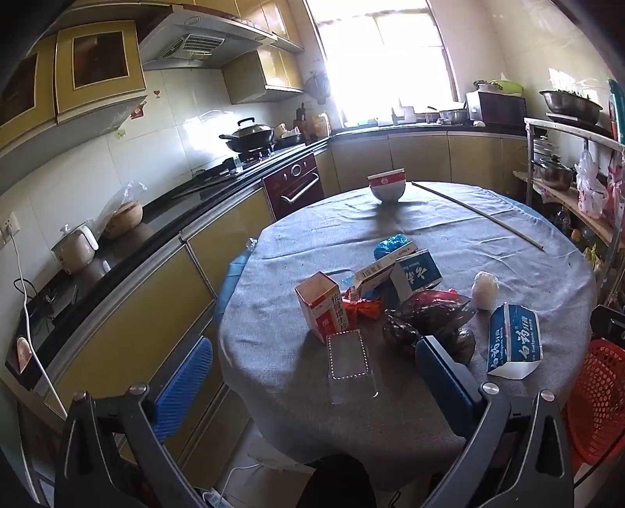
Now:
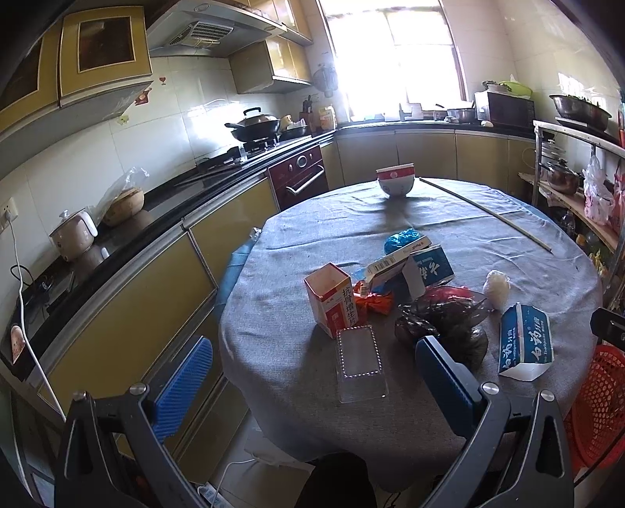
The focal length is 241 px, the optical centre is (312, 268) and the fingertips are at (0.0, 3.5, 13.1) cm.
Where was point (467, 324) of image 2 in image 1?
[453, 325]
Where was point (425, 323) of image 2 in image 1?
[408, 326]
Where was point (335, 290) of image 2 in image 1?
[324, 298]
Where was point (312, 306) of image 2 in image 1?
[304, 313]
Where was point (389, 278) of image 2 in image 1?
[378, 283]
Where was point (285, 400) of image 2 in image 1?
[281, 403]
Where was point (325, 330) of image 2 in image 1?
[317, 335]
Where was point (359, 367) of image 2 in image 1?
[348, 370]
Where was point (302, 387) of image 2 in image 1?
[296, 391]
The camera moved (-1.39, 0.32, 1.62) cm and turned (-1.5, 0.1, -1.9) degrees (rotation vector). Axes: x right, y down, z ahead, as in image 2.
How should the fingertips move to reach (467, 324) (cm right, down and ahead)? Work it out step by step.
In image 1: (453, 325)
Lens distortion: too large to triangulate
Depth by eye ≈ 20.3 cm
Right of the camera ≈ 15.9 cm
Down from the camera ≈ 5.7 cm
From the fingertips = (right, down, depth) − fingertips = (15.9, 5.7, 20.3) − (0.0, 3.5, 13.1) = (15.9, 2.2, 7.2) cm
Between the fingers? no
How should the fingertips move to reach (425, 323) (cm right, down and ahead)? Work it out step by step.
In image 1: (408, 326)
Lens distortion: too large to triangulate
Depth by eye ≈ 21.2 cm
Right of the camera ≈ 11.0 cm
Down from the camera ≈ 5.3 cm
From the fingertips = (right, down, depth) − fingertips = (11.0, 5.3, 21.2) − (0.0, 3.5, 13.1) = (11.0, 1.8, 8.1) cm
Between the fingers? no
